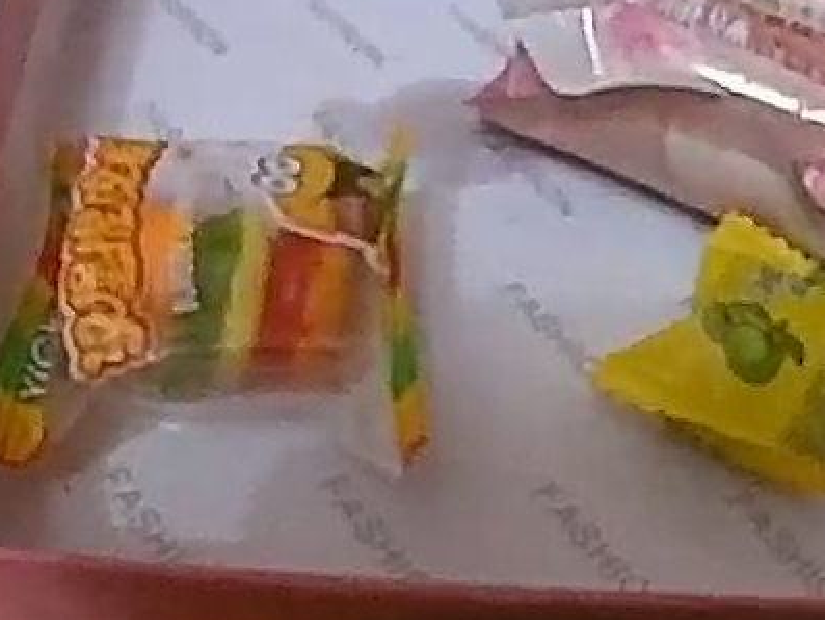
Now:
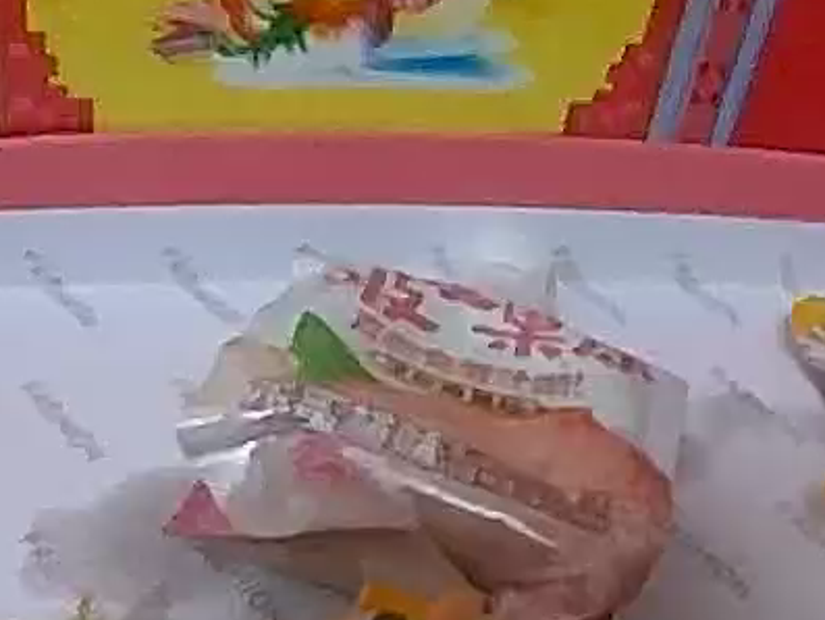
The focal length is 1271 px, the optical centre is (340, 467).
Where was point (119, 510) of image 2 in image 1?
[404, 106]
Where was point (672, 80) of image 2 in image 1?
out of view
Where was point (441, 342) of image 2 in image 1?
out of view
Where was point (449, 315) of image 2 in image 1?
out of view
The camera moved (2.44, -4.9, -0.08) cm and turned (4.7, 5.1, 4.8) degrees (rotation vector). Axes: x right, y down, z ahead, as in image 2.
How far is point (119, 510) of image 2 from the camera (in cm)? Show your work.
Match in image 1: (404, 106)
Lens distortion: too large to triangulate
Depth by eye ≈ 20.6 cm
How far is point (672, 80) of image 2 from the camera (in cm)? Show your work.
Match in image 1: out of view, so can't triangulate
Depth by eye ≈ 23.7 cm
